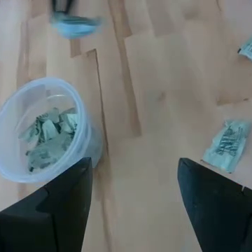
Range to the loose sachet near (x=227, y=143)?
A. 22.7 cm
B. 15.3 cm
A
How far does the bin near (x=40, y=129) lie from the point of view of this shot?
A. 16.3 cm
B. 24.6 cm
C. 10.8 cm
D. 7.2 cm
B
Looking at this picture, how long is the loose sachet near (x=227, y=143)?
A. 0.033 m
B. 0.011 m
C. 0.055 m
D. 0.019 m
C
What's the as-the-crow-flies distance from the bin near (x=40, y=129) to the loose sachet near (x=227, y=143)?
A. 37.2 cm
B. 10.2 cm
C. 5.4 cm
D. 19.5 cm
D
